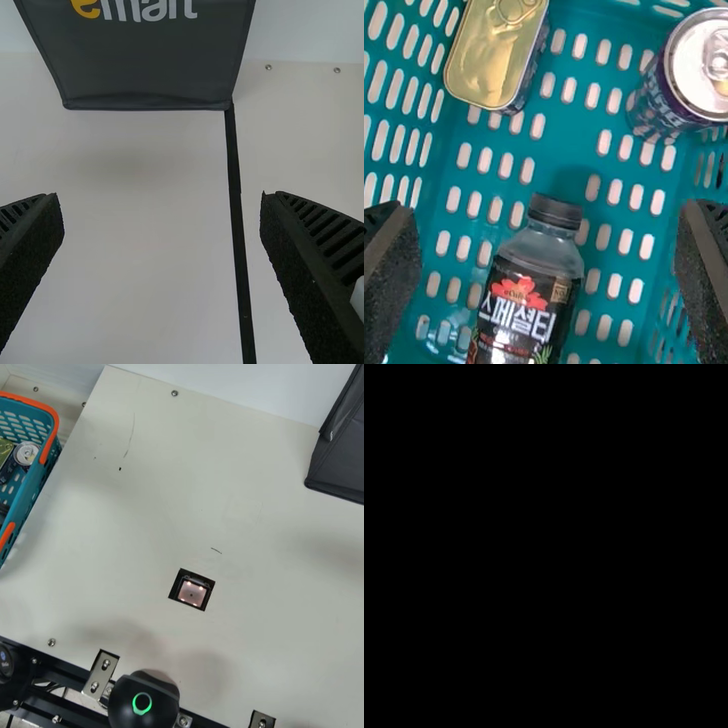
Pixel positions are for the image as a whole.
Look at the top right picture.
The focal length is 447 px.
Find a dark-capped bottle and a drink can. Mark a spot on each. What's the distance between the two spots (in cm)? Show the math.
Dark-capped bottle: pixel (518, 336), depth: about 29.6 cm
Drink can: pixel (719, 65), depth: about 21.4 cm
Gap across the image: about 19.3 cm
Depth gap = 29.6 - 21.4 = 8.2 cm
Total distance = sqrt(gap across the image^2 + depth gap^2) = sqrt(19.3^2 + 8.2^2) = 21.0 cm
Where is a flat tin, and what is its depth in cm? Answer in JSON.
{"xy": [495, 39], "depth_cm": 32.0}
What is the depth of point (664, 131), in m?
0.284
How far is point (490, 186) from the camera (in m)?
0.368
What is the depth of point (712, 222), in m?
0.110
